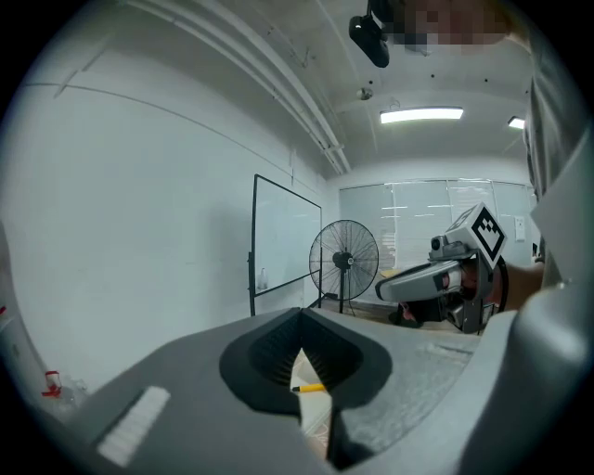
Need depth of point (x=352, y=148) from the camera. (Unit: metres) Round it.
2.54 m.

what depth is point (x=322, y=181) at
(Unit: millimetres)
2680 mm.

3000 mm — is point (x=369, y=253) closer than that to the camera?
Yes.

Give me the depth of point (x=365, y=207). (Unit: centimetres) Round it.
244 cm.

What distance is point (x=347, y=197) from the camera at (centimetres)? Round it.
261 cm.

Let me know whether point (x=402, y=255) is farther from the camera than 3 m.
No.

